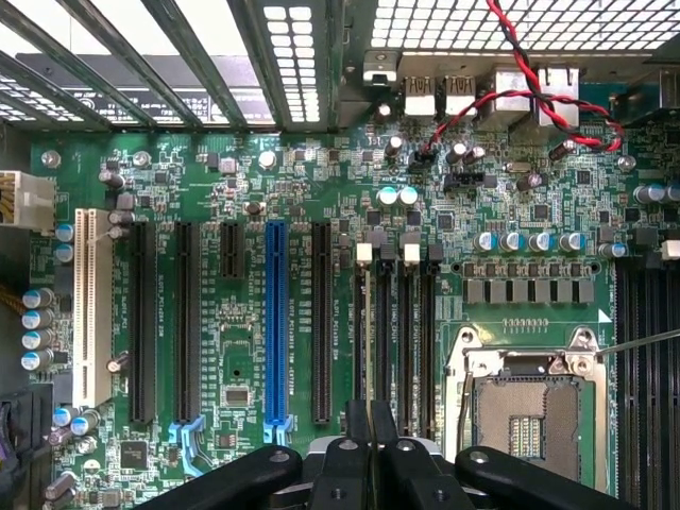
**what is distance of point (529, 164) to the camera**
20 cm.

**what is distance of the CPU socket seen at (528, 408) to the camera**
20 cm.

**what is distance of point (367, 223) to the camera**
20 cm.

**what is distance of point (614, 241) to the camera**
20 cm.

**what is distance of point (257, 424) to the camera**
20 cm.

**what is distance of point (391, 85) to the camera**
18 cm.

